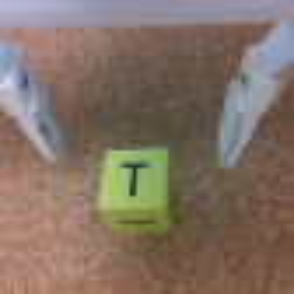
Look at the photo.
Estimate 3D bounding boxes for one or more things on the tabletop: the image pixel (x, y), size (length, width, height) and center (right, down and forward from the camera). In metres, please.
- yellow letter cube: [134, 183]; [0.036, 0.035, 0.035]; [-0.004, 0.025, 0.202] m

